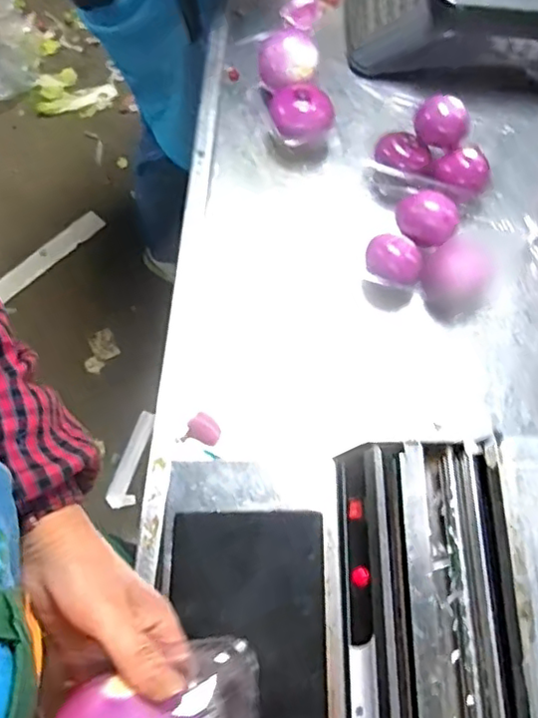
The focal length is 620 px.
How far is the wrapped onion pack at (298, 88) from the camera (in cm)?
79.5
